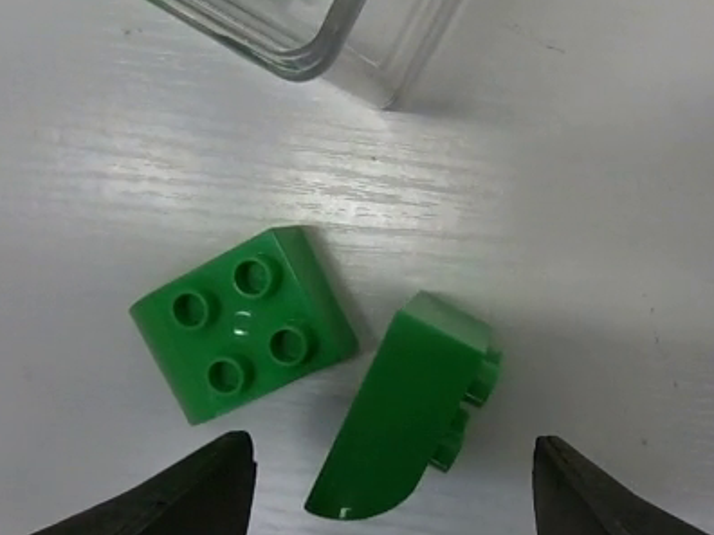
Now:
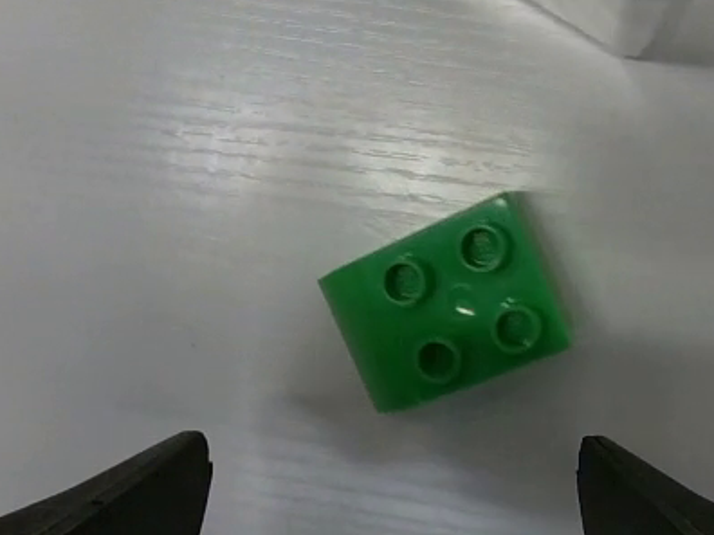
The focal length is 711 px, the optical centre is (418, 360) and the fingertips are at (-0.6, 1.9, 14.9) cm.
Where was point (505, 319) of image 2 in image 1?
[279, 337]
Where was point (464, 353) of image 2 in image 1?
[247, 369]
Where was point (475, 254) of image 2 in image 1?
[251, 283]
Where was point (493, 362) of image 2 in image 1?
[274, 375]
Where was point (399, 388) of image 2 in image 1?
[200, 402]
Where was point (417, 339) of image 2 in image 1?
[206, 359]
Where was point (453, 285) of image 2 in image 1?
[231, 310]
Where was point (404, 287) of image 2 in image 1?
[193, 314]
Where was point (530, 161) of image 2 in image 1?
[308, 198]
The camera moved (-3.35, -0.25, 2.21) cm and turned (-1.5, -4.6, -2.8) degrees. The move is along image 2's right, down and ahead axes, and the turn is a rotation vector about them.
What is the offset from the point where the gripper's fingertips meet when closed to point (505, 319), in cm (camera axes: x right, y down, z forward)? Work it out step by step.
Match in image 1: (279, 337)
Lens distortion: small
Corrected for the turn = (279, 337) rotated by (1.5, 4.6, 2.8) degrees = (339, 313)
Shift in x = 339 - 505 = -166 px
Pixels from centre = 339 - 418 = -79 px
Depth = (focal length · move right - pixels from centre · move ahead) / shift = (711 · (-3.35) - (-79) · 2.21) / (-166) = (-2381.85 - (-174.59)) / (-166) = -2207.26 / (-166) = 13.3 cm
Right of the camera = (x - centre x) · depth / focal length = (505 - 418) · 13.3 / 711 = 1.6 cm
Down from the camera = (y - centre y) · depth / focal length = (319 - 360) · 13.3 / 711 = -0.8 cm
Offset = (right, down, depth) - fingertips = (1.6, -0.8, 13.3) - (-0.6, 1.9, 14.9) = (2.2, -2.7, -1.6) cm
Would the fingertips close on that exact spot? no
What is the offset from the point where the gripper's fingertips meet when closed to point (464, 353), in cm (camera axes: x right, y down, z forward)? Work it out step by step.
Match in image 1: (247, 369)
Lens distortion: small
Corrected for the turn = (247, 369) rotated by (1.5, 4.6, 2.8) degrees = (307, 344)
Shift in x = 307 - 464 = -157 px
Pixels from centre = 307 - 418 = -111 px
Depth = (focal length · move right - pixels from centre · move ahead) / shift = (711 · (-3.35) - (-111) · 2.21) / (-157) = (-2381.85 - (-245.31)) / (-157) = -2136.54 / (-157) = 13.6 cm
Right of the camera = (x - centre x) · depth / focal length = (464 - 418) · 13.6 / 711 = 0.9 cm
Down from the camera = (y - centre y) · depth / focal length = (353 - 360) · 13.6 / 711 = -0.1 cm
Offset = (right, down, depth) - fingertips = (0.9, -0.1, 13.6) - (-0.6, 1.9, 14.9) = (1.5, -2.0, -1.3) cm
Would the fingertips close on that exact spot? no
